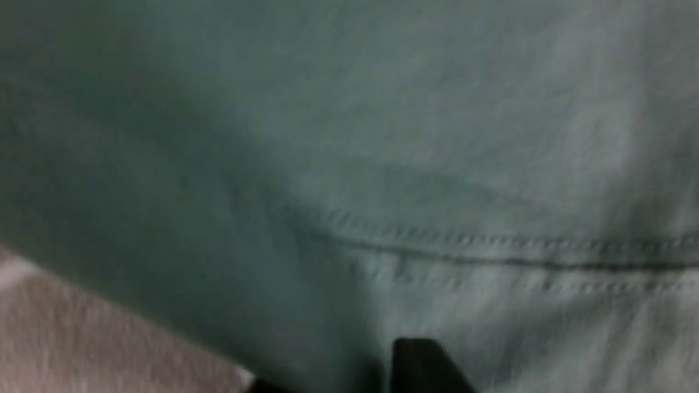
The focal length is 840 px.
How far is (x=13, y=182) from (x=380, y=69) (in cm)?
5.1

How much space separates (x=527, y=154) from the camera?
0.424 feet

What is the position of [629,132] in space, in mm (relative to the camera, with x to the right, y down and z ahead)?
(44, -10, 132)

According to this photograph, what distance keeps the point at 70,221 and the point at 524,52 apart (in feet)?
0.226

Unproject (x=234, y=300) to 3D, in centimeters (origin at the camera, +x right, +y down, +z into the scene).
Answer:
(-1.6, 1.5, 11.7)

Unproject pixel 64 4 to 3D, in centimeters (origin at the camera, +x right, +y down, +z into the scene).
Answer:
(-3.6, -2.4, 10.4)

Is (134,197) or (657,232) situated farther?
(657,232)

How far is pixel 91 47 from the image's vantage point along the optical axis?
10.6cm

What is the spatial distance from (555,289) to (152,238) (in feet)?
0.204

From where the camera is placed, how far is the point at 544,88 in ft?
0.418

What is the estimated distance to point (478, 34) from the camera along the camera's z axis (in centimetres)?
12.2

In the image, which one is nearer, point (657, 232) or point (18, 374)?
point (18, 374)

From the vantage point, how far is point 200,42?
11.0 cm

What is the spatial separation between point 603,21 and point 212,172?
0.208 feet

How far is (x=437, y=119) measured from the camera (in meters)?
0.124

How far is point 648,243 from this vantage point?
0.444 ft

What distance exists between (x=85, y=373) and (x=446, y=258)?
0.054 meters

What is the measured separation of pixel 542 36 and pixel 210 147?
0.170ft

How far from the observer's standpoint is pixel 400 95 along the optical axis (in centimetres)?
12.1

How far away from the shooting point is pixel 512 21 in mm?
123
